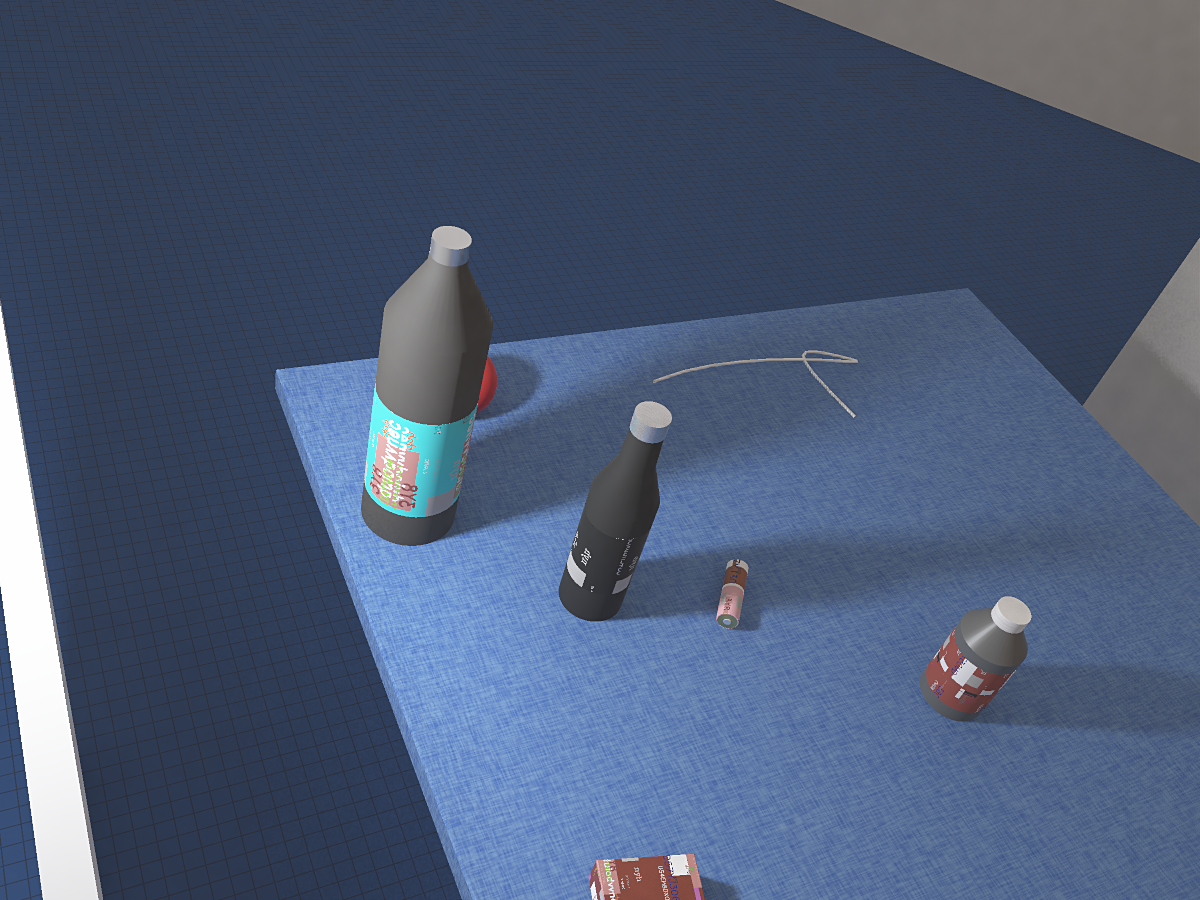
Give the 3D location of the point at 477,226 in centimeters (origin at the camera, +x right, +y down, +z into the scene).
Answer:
(-27.4, -50.1, 256.9)

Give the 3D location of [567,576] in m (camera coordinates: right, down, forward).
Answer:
(-0.029, 0.113, 1.022)

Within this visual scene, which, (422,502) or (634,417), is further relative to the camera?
(422,502)

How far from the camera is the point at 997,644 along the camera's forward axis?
986mm

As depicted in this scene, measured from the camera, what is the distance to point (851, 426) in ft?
4.325

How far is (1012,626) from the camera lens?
97.6 cm

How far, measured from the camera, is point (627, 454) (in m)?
0.917

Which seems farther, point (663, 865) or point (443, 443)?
point (443, 443)

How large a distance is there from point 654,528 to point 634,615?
0.114m

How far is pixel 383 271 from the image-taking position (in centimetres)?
237.8

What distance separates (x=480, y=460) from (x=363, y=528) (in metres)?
0.149

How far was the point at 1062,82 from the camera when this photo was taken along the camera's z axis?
374.1 centimetres

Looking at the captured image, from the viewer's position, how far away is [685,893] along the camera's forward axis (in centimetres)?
84.0

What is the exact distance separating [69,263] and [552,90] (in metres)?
1.415

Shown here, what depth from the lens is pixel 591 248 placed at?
2.608 meters

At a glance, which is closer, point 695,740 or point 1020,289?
point 695,740

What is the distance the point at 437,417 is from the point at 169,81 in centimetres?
215.0
